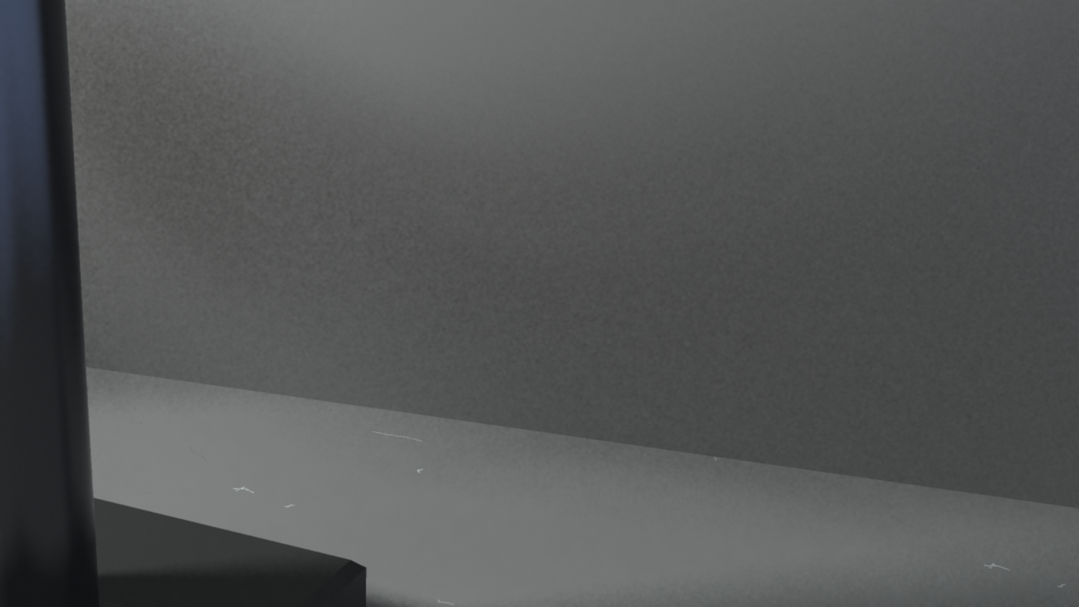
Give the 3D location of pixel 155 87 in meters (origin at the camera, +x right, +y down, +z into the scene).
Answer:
(-0.091, -0.051, 0.344)

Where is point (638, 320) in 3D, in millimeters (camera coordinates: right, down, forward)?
(23, 4, 331)

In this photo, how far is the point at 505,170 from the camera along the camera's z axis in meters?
0.328

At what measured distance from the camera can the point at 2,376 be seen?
20.5 centimetres

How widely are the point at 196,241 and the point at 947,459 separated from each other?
0.184 meters

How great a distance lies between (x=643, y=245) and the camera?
1.067 feet

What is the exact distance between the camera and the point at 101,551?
0.249 m

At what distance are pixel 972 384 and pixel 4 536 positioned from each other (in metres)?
0.202

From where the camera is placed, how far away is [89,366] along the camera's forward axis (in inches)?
14.63

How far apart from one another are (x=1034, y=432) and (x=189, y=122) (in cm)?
20.6

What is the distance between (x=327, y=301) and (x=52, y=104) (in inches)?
6.01

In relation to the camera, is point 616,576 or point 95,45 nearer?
point 616,576

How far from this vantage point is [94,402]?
350 mm

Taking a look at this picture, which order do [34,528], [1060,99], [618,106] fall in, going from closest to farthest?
[34,528], [1060,99], [618,106]

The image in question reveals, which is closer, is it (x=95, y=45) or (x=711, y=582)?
(x=711, y=582)

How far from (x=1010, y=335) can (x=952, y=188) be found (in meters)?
0.035

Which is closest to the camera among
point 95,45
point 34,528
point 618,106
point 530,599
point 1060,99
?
point 34,528

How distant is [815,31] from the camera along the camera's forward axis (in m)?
0.302

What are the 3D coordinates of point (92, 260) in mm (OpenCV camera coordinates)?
(-112, -11, 362)

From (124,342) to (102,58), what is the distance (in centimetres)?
7.2

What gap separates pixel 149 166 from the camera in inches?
13.79

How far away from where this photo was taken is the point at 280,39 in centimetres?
33.2
